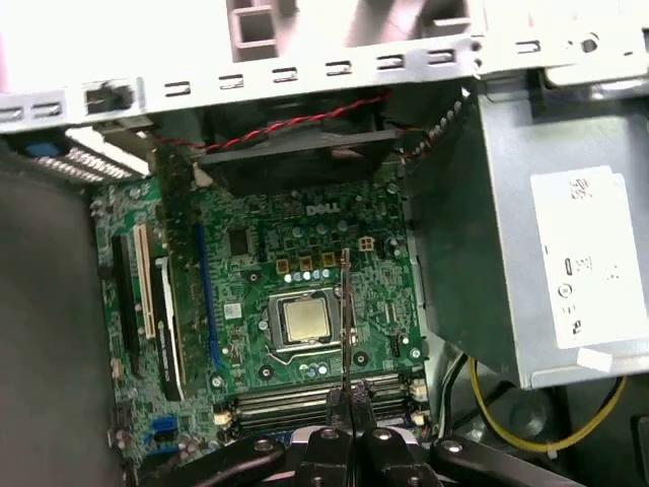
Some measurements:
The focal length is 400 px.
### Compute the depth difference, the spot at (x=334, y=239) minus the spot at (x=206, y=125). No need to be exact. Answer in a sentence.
In this image, the spot at (x=334, y=239) is behind the spot at (x=206, y=125) by roughly 14 centimeters.

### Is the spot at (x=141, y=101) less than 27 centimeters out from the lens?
Yes

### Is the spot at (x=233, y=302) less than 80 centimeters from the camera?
Yes

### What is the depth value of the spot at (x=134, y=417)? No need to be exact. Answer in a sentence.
The spot at (x=134, y=417) is at a depth of 31 centimeters.

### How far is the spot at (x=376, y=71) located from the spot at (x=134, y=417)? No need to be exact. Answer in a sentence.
The segment joining the spot at (x=376, y=71) and the spot at (x=134, y=417) has a length of 30 centimeters.

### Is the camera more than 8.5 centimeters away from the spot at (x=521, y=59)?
Yes

